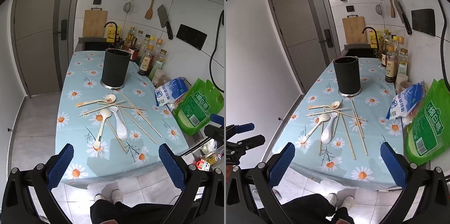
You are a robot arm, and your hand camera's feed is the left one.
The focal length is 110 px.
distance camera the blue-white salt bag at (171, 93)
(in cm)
Around 43.0 cm.

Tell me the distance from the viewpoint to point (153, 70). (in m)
Estimated at 0.543 m.

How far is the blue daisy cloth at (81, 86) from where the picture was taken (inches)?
It's 18.2 in away.

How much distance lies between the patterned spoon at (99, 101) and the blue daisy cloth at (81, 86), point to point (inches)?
Estimated: 4.9 in.

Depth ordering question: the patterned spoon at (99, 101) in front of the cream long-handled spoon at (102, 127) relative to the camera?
no

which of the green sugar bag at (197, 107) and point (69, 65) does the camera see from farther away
Point (69, 65) is the more distant one.

